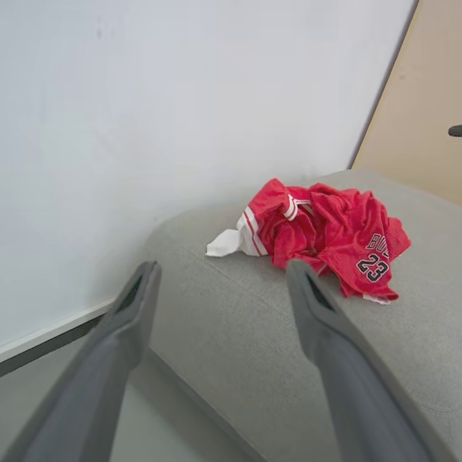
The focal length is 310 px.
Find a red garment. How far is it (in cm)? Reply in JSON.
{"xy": [322, 225], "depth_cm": 46.0}
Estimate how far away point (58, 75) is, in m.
0.431
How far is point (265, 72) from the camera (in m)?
0.760
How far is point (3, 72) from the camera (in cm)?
38.2
